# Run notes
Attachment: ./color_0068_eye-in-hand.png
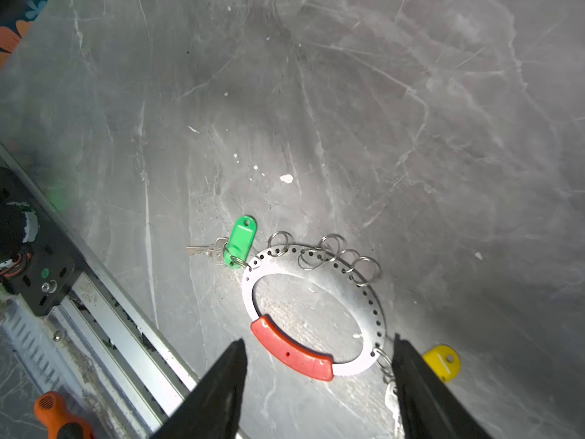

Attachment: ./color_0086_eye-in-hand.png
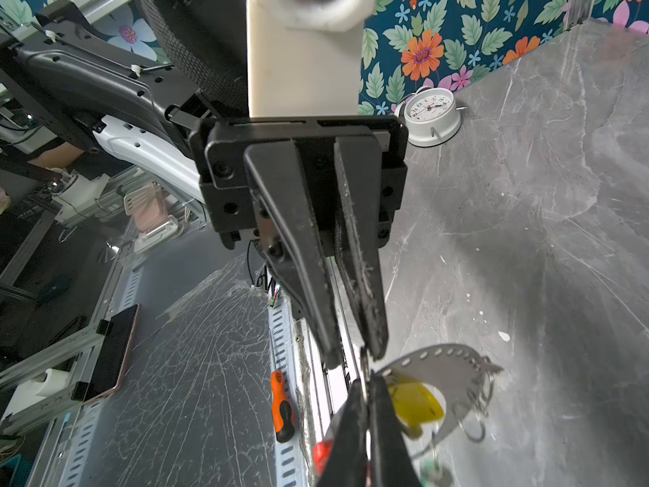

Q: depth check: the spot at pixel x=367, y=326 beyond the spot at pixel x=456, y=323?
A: No.
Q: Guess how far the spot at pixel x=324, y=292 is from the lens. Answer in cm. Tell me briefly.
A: The spot at pixel x=324, y=292 sits about 9.0 centimetres away.
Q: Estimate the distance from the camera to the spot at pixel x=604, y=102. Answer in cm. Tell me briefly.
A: About 39.3 centimetres from the camera.
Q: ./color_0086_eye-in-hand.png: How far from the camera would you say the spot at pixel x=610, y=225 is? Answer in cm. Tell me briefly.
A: Roughly 30.2 centimetres from the viewpoint.
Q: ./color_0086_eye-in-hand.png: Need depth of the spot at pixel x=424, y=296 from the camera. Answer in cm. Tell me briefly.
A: Approximately 37.7 centimetres.
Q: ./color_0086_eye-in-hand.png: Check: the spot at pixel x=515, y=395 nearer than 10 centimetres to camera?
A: No.
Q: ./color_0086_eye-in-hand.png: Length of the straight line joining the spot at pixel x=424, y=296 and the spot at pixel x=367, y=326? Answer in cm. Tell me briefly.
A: I get 31.1 centimetres.
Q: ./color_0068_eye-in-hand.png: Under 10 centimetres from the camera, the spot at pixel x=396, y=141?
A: No.
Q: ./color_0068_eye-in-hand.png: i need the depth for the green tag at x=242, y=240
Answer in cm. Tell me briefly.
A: Depth: 24.6 centimetres.
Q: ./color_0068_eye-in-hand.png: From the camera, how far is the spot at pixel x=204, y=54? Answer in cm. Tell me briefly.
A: That's 29.4 centimetres.
